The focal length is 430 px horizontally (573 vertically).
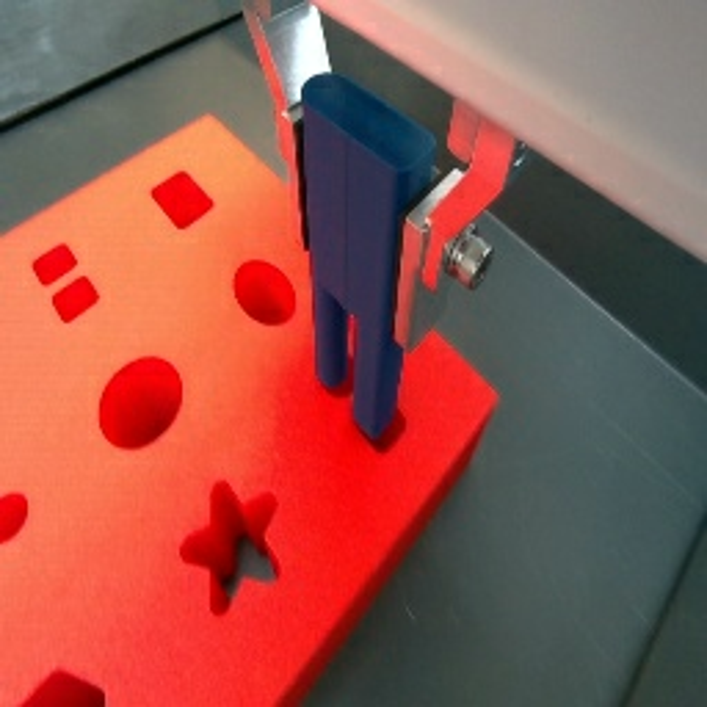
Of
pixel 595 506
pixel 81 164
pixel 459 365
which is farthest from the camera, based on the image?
pixel 81 164

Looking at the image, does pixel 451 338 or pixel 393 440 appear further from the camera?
pixel 451 338

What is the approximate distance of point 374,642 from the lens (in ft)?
0.632

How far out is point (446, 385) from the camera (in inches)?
7.68

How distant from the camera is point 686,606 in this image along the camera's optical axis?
19.3cm

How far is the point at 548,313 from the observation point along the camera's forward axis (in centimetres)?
28.0

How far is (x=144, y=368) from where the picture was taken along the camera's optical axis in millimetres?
200

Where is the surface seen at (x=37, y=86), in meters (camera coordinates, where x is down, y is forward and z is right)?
(-0.168, 0.359, -0.259)

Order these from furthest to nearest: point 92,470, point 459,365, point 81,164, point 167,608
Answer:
1. point 81,164
2. point 459,365
3. point 92,470
4. point 167,608

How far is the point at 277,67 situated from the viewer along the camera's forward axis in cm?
12.0

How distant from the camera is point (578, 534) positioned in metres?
0.216

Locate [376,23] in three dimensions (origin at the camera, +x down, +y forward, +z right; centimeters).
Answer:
(-5.0, 8.5, 0.6)

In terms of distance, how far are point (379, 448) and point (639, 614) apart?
138 mm

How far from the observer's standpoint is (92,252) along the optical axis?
22.5cm

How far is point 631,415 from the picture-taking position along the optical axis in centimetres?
24.7

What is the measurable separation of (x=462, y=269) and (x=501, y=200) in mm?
226

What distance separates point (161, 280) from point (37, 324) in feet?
0.192

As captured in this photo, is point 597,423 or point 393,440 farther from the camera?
point 597,423

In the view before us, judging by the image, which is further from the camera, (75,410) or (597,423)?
(597,423)

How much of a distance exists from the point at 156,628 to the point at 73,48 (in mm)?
391

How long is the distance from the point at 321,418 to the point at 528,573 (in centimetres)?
11.7

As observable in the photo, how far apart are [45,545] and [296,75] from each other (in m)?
0.154

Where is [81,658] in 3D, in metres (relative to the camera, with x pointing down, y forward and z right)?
(0.077, 0.143, -0.089)
